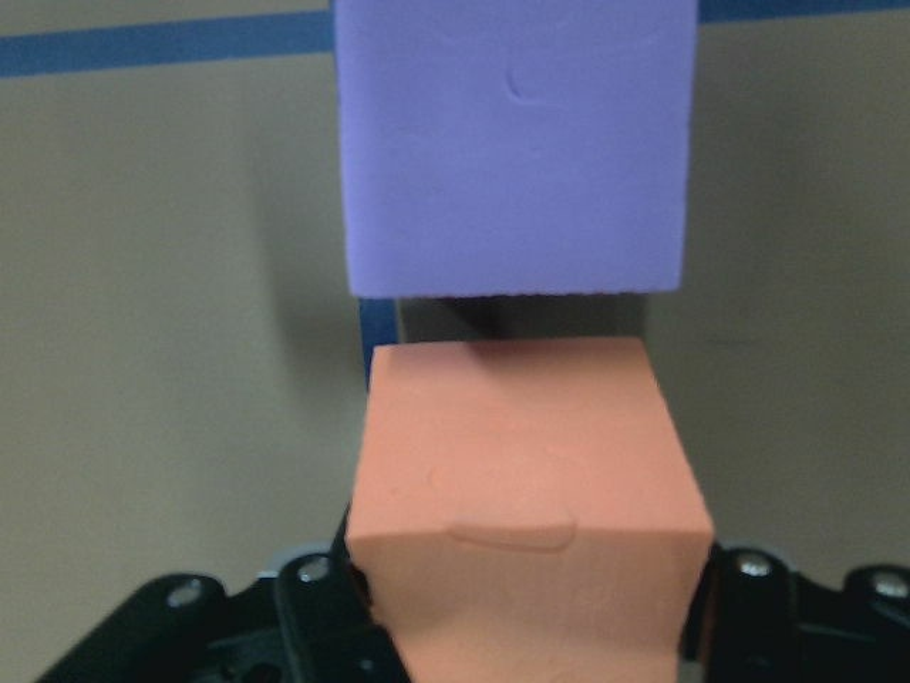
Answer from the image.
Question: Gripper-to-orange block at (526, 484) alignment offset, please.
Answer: right: 0.0 centimeters and up: 2.0 centimeters

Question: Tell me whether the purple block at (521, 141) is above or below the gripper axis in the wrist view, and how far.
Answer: up: 8.0 centimeters

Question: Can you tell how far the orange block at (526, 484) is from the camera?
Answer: 12.0 centimeters

